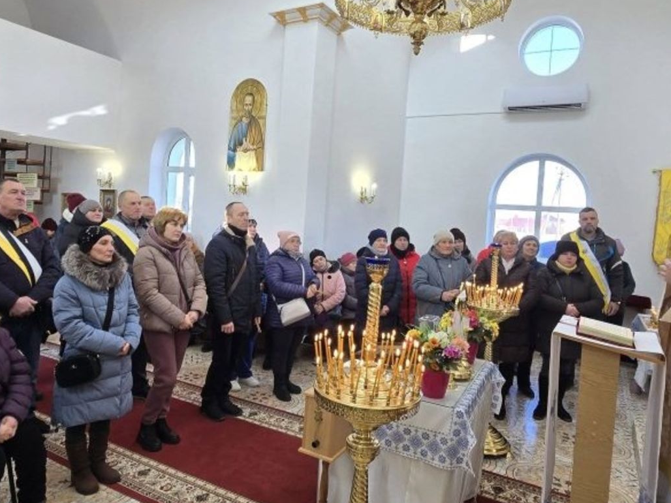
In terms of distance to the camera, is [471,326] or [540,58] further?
[540,58]

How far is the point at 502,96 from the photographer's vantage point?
9.51 metres

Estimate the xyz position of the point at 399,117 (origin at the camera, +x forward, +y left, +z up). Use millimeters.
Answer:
(10074, -1243, 2632)

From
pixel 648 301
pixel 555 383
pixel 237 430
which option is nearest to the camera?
pixel 555 383

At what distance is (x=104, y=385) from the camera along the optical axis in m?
3.15

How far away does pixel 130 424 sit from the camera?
424 cm

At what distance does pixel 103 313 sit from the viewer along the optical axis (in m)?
3.19

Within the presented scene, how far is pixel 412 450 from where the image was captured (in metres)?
2.61

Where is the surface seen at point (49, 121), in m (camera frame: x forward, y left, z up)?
(9.02, 5.01, 2.29)

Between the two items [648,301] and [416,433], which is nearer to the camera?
[416,433]

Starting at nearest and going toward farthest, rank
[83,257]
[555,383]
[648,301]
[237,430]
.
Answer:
[555,383]
[83,257]
[237,430]
[648,301]

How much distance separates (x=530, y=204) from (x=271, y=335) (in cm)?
631

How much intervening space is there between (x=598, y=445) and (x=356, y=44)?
760 centimetres

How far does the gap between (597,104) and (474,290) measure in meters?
6.71

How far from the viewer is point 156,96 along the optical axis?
9752 mm

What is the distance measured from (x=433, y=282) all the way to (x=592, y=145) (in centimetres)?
531

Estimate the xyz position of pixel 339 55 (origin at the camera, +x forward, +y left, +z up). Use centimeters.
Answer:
(833, -7, 317)

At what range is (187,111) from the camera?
30.8 ft

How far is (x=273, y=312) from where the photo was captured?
5237 mm

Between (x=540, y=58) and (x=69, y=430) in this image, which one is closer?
(x=69, y=430)

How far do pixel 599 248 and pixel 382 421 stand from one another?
15.6 feet

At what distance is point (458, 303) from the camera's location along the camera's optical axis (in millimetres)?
3808

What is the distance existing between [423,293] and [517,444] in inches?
66.6
